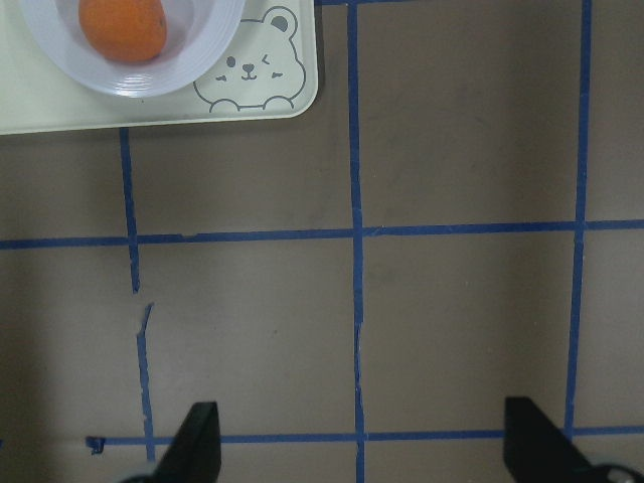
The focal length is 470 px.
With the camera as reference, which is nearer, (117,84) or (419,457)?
(117,84)

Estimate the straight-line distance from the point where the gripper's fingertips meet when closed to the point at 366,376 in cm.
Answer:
38.5

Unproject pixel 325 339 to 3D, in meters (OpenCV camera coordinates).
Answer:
(0.002, 0.110, 0.524)

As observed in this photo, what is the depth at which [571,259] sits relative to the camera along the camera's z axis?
1.661 ft

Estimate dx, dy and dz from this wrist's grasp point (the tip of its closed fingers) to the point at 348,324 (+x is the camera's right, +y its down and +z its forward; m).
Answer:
(0.016, 0.035, 0.361)

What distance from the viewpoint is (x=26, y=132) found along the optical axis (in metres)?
0.486

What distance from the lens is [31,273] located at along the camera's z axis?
0.512m

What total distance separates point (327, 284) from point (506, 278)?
0.641ft

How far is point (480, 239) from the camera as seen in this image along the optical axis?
50.5cm

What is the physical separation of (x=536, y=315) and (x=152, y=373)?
1.425 feet

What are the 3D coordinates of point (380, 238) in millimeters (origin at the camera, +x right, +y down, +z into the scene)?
(61, -3, 506)

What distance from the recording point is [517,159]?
0.491m

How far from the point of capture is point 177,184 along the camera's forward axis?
1.628 ft

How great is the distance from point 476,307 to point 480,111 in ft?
0.689

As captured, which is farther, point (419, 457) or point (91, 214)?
point (419, 457)

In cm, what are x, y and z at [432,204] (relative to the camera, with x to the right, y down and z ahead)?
(11.5, -3.9, 50.0)

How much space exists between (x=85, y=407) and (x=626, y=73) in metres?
0.691

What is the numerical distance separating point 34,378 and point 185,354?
7.05 inches

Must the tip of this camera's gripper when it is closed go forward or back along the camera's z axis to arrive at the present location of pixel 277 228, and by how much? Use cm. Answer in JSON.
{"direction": "forward", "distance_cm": 34.4}

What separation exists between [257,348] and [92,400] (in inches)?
7.95

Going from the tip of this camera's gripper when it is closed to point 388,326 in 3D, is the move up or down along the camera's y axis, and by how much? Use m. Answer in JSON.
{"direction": "down", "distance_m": 0.037}

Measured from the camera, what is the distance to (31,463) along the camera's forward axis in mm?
552

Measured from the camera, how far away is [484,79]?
0.479m

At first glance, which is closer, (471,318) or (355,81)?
(355,81)

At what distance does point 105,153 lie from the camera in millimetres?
494
